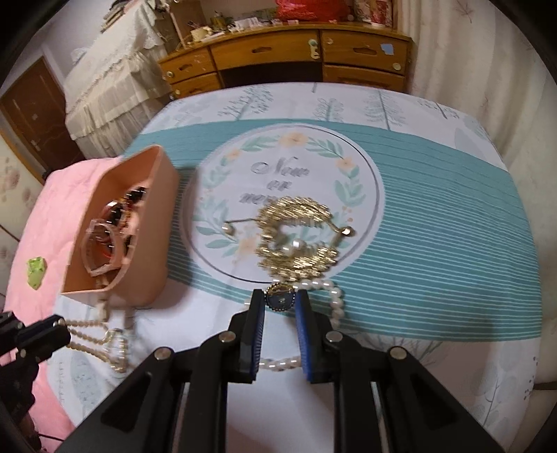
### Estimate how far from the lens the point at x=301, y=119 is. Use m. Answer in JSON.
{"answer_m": 0.246}

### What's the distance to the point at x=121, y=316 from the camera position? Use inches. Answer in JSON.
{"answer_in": 6.4}

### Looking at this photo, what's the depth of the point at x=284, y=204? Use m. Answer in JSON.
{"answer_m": 0.183}

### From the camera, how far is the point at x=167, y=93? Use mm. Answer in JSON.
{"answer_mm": 927}

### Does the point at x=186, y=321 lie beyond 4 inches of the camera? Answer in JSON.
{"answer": true}

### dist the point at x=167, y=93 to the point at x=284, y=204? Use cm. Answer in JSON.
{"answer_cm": 131.4}

